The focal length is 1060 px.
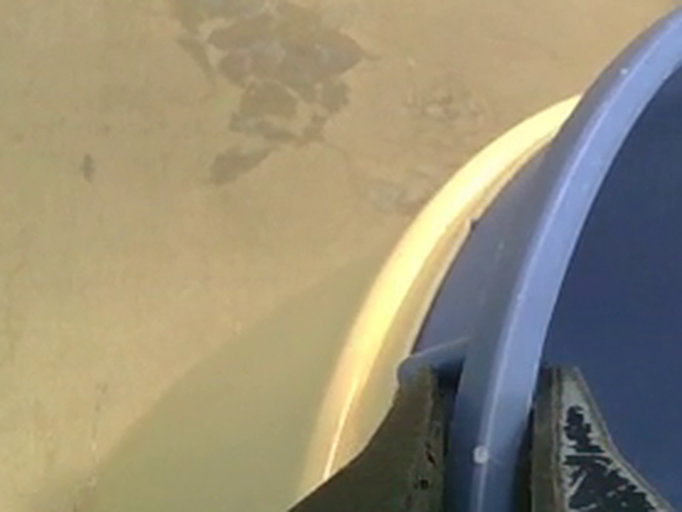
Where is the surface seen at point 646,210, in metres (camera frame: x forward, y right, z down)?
(0.226, 0.067, -0.010)

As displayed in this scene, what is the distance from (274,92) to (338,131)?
3.6 cm

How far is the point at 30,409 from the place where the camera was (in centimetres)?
42.6

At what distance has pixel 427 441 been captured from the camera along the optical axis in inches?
4.41

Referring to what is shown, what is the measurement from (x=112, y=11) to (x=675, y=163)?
32.6cm

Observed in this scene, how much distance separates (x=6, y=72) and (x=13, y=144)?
3.1 cm

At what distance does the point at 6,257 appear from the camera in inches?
17.21

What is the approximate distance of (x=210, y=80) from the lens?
0.503 meters

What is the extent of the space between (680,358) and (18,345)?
0.892ft

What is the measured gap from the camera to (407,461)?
4.18 inches

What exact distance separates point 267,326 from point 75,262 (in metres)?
0.080

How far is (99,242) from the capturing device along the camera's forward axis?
1.496 ft

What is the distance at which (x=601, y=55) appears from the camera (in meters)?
0.643

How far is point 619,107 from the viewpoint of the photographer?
14.2 cm

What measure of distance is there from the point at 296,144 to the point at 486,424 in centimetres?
41.0

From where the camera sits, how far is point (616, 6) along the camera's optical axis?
2.180 ft

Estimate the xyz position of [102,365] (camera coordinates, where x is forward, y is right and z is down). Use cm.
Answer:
(44.3, -9.0, 4.2)

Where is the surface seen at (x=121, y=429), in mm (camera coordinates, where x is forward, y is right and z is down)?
(439, -81, 67)
